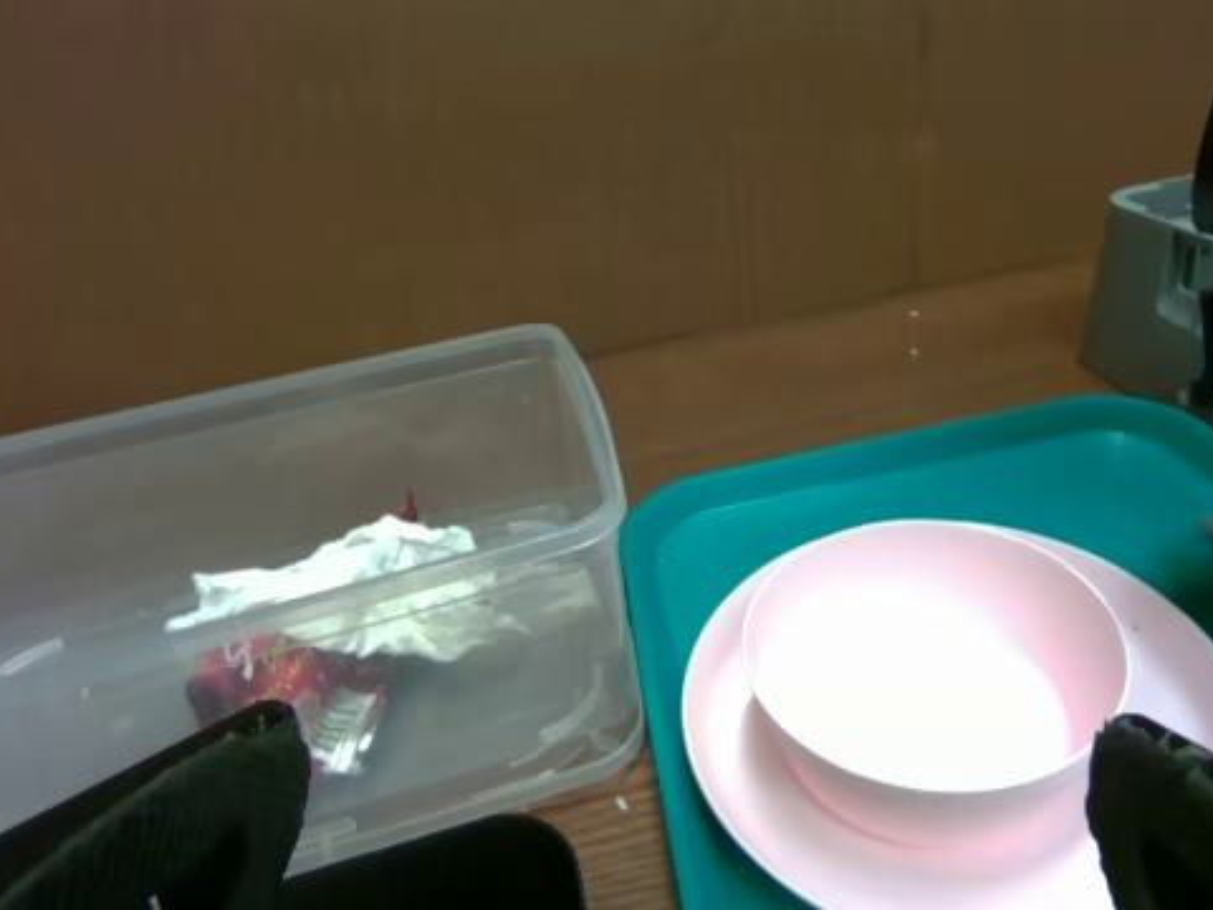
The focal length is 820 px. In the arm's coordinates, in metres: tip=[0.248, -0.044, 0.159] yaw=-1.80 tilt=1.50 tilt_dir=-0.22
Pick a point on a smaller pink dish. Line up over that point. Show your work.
Smaller pink dish: at (931, 663)
Going straight down, the gripper lands: below the picture
Gap right in the picture: about 0.070 m
Gap up in the picture: about 0.162 m
Picture right, in the arm's axes = (cos(yaw), sin(yaw)) = (cos(-1.80), sin(-1.80)) = (-0.227, -0.974)
Picture up, in the arm's axes = (-sin(yaw), cos(yaw)) = (0.974, -0.227)
Move = gap right * picture right + gap up * picture up = 0.070 * (-0.227, -0.974) + 0.162 * (0.974, -0.227) = (0.142, -0.105) m
Target = tip + move = (0.248, -0.044) + (0.142, -0.105) = (0.390, -0.149) m
Distance to move = sqrt(0.142^2 + (-0.105)^2) = 0.177 m
Lined up before the move (within 0.02 m)? 0.177 >= 0.02, so no
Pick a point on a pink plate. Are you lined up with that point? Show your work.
Pink plate: at (1181, 686)
Going straight down, the gripper lands: below the picture
Gap right in the picture: about 0.150 m
Gap up in the picture: about 0.138 m
Picture right, in the arm's axes = (cos(yaw), sin(yaw)) = (cos(-1.80), sin(-1.80)) = (-0.227, -0.974)
Picture up, in the arm's axes = (-sin(yaw), cos(yaw)) = (0.974, -0.227)
Move = gap right * picture right + gap up * picture up = 0.150 * (-0.227, -0.974) + 0.138 * (0.974, -0.227) = (0.100, -0.177) m
Target = tip + move = (0.248, -0.044) + (0.100, -0.177) = (0.348, -0.221) m
Distance to move = sqrt(0.100^2 + (-0.177)^2) = 0.203 m
Lined up (within 0.02 m)? 0.203 >= 0.02, so no
